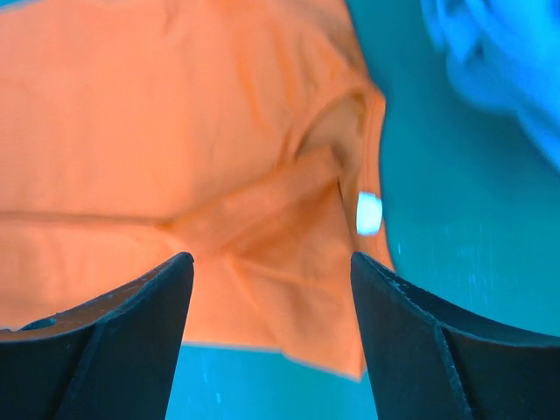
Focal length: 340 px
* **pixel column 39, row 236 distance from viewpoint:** 35 cm
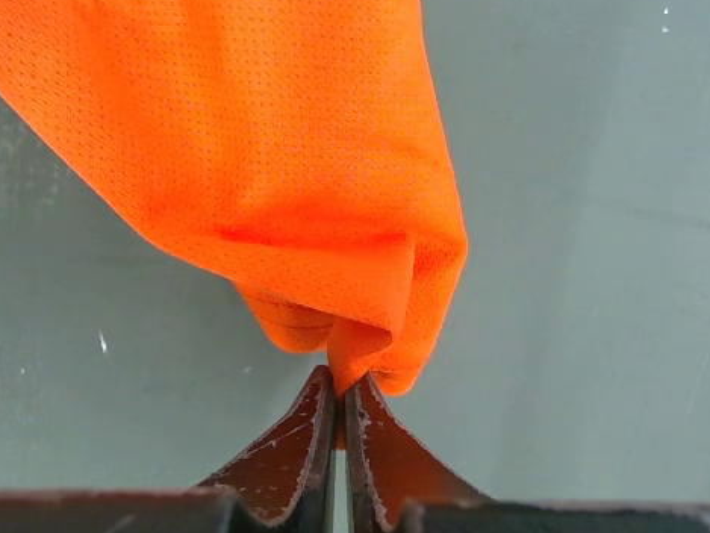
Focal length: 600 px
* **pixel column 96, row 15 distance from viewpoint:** 11 cm
